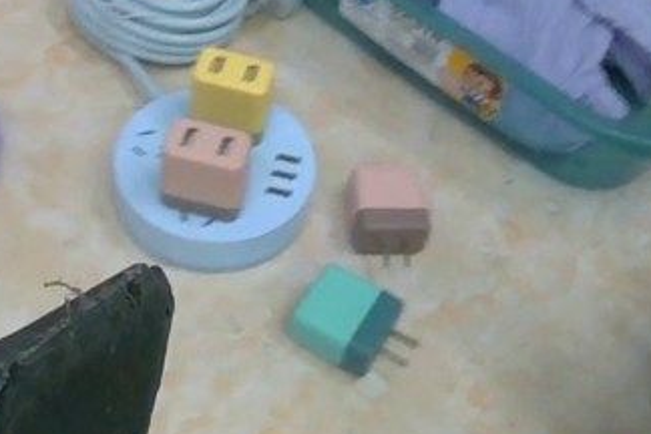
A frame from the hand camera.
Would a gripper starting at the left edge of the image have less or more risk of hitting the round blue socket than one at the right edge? More.
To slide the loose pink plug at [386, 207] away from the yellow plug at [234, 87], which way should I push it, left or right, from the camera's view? Right.
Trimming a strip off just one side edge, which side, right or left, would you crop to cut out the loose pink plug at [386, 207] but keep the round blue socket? Right.
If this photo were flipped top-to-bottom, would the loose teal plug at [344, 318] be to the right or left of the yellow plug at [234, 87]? Right.
